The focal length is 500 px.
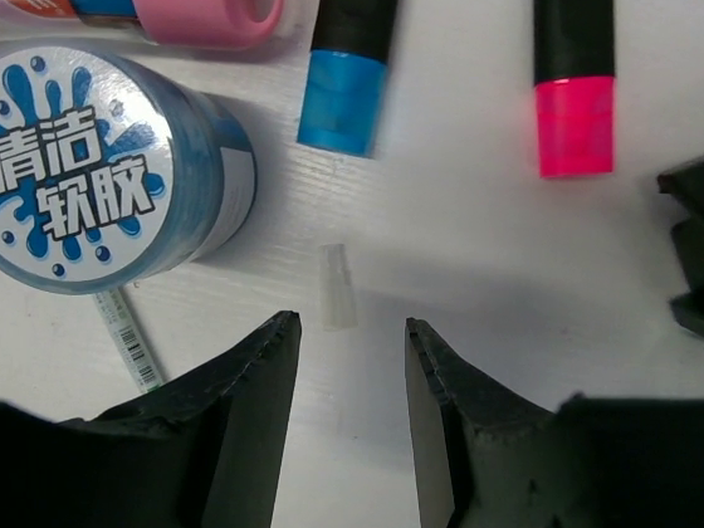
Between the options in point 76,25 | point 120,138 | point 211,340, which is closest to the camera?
point 120,138

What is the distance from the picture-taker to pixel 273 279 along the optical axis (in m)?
0.197

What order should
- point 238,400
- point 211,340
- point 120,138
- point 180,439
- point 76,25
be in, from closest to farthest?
point 180,439 < point 238,400 < point 120,138 < point 76,25 < point 211,340

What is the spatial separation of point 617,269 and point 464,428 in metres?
0.149

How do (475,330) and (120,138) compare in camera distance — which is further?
(475,330)

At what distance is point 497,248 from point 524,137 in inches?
1.66

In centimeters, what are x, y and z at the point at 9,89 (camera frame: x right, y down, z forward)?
(-8.4, -4.3, 12.3)

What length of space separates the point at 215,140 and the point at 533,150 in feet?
0.371

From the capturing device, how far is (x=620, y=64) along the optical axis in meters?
0.174

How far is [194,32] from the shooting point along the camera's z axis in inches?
6.17

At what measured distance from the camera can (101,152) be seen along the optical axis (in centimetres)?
12.4

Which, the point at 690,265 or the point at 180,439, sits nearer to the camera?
the point at 180,439

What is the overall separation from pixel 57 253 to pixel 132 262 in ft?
0.065

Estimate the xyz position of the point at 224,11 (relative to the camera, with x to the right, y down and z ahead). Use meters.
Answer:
(-0.038, -0.076, 0.150)

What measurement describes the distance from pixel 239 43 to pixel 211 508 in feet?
0.464

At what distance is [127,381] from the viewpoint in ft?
0.684

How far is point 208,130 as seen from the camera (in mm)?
143

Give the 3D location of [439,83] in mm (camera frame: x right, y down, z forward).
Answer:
(32, -66, 180)

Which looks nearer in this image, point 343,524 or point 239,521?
point 239,521

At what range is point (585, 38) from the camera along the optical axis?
6.31 inches

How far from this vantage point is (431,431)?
8.4cm

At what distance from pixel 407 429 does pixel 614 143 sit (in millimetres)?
137

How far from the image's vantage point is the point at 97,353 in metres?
0.207
